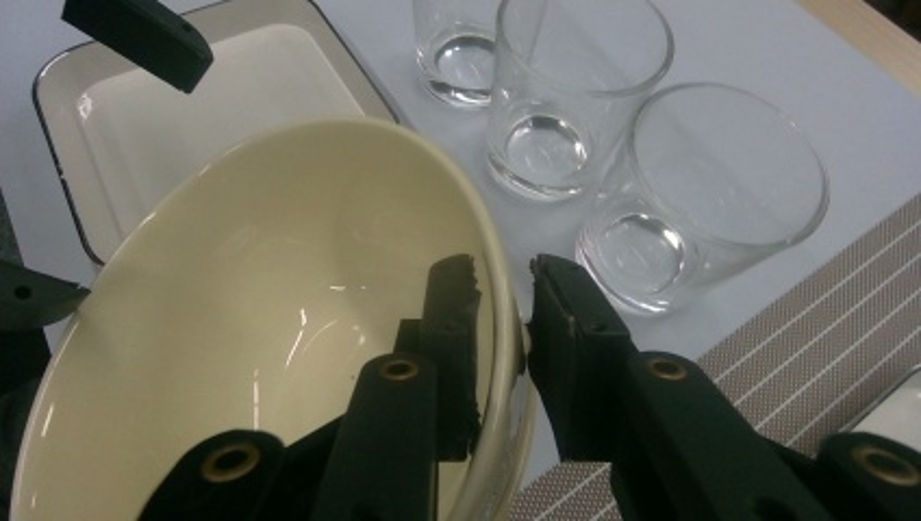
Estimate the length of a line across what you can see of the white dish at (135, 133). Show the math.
Physical size ≈ 15.4 cm
Edges: (59, 169), (333, 34)
Size in the image = sqrt((333 - 59)^2 + (169 - 34)^2) = 305 px
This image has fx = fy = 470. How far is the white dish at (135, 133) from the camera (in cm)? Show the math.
Distance from the camera = focal length * physical size / size in the image = 470 * 15.4 / 305 = 23.7 cm
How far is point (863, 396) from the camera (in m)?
0.221
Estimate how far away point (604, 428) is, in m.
0.071
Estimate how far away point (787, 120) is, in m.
0.175
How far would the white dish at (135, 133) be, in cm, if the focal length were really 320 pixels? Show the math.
Distance from the camera = focal length * physical size / size in the image = 320 * 15.4 / 305 = 16.2 cm
